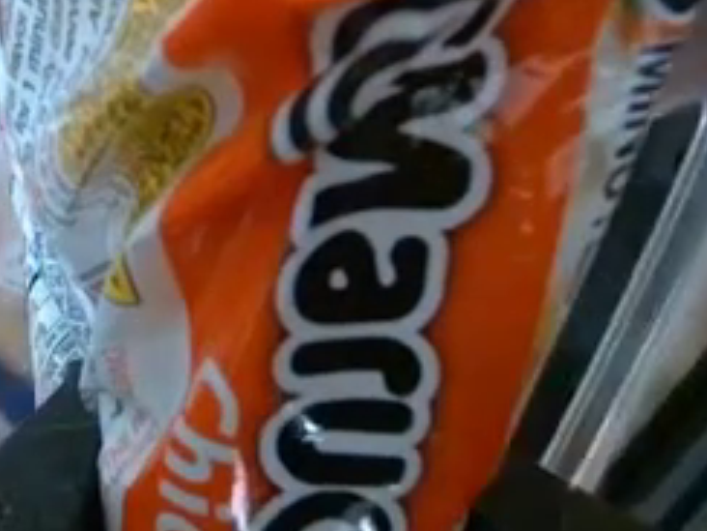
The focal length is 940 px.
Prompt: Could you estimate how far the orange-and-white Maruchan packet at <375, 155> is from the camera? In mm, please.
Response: The distance from the camera to the orange-and-white Maruchan packet at <375, 155> comes out to 60 mm.

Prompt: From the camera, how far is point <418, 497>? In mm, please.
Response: Looking through the camera, point <418, 497> is about 69 mm away.

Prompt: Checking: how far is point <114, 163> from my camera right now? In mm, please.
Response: From the viewpoint of this photo, point <114, 163> is 64 mm away.

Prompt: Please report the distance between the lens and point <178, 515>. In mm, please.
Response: From the lens, point <178, 515> is about 68 mm away.

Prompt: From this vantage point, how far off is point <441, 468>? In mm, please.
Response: In camera coordinates, point <441, 468> has a depth of 69 mm.

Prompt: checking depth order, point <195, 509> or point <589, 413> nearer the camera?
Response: Out of point <195, 509> and point <589, 413>, closest to the camera is point <195, 509>.

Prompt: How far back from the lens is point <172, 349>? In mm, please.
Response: Point <172, 349> lies at roughly 65 mm from the camera.

